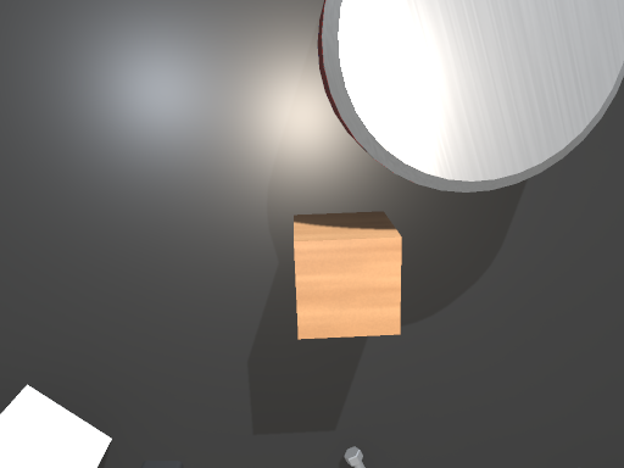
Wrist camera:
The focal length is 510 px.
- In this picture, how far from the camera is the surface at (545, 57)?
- That's 13.4 centimetres.
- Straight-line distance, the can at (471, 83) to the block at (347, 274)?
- Roughly 6.4 centimetres.
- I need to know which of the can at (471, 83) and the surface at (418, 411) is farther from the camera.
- It's the surface at (418, 411).
